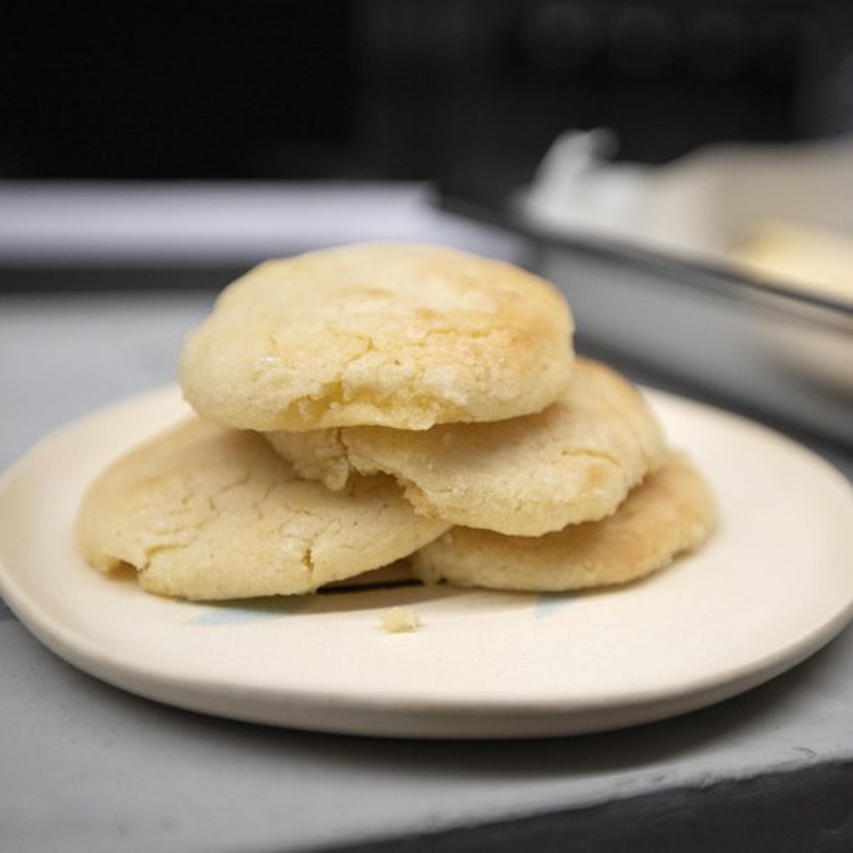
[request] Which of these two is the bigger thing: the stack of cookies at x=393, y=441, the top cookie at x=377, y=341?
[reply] the stack of cookies
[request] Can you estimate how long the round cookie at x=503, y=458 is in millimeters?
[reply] 70 millimetres
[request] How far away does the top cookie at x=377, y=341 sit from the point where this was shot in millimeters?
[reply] 313 millimetres
